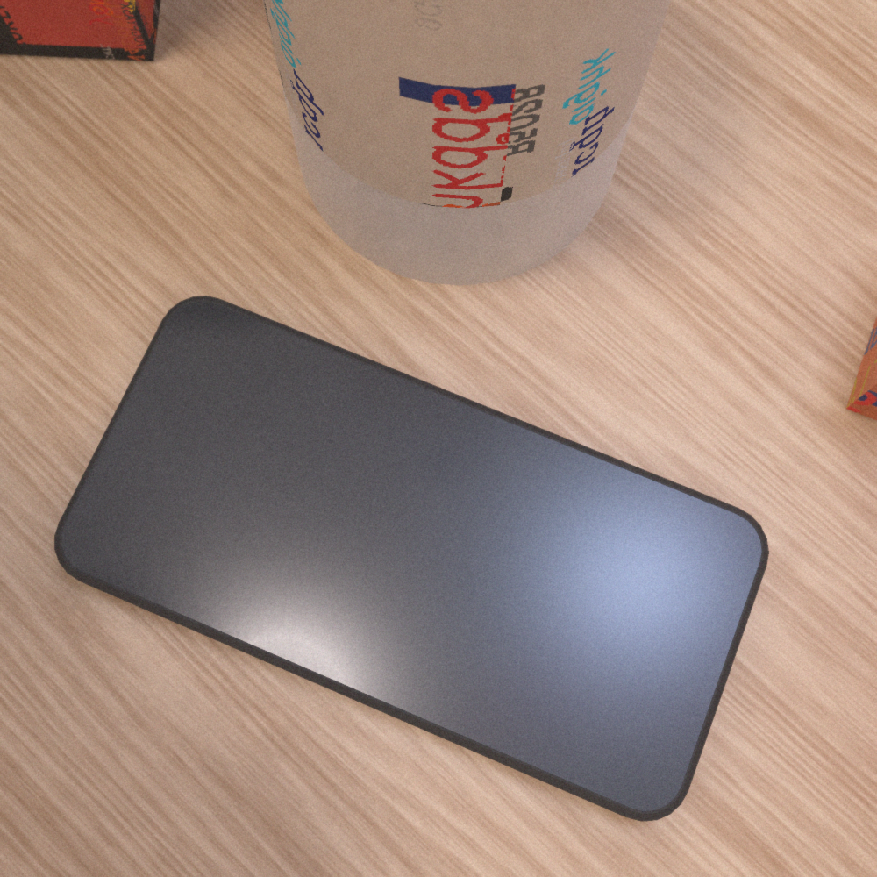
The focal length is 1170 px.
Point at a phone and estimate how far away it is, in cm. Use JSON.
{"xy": [419, 554], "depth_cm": 24.4}
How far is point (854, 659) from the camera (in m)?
0.25
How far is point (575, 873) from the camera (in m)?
0.24
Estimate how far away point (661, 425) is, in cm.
26.1
